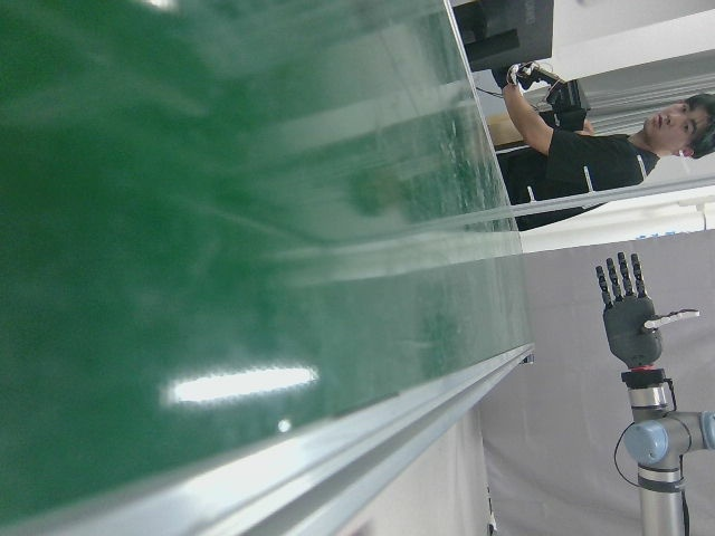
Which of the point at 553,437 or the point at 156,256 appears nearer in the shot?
the point at 156,256

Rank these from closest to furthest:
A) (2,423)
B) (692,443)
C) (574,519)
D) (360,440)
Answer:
(2,423)
(360,440)
(692,443)
(574,519)

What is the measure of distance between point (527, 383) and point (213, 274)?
64.92 inches

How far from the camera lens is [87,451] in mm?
55

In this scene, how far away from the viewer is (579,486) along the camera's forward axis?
59.55 inches

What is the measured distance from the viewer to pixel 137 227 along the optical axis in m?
0.061

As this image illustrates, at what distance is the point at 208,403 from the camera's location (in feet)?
0.218

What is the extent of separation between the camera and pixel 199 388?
6.5cm

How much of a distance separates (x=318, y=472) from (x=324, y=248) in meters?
0.044

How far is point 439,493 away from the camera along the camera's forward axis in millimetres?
1007

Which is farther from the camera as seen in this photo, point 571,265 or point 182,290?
point 571,265

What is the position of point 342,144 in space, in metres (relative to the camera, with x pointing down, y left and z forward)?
(-0.031, 0.004, 0.129)

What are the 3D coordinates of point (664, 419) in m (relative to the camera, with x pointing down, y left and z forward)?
(0.315, -0.631, 1.064)

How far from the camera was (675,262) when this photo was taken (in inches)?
57.89

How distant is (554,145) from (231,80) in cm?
185.9

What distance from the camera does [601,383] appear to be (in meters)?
1.509

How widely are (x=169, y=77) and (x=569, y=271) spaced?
1.642m

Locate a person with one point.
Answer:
[582, 136]
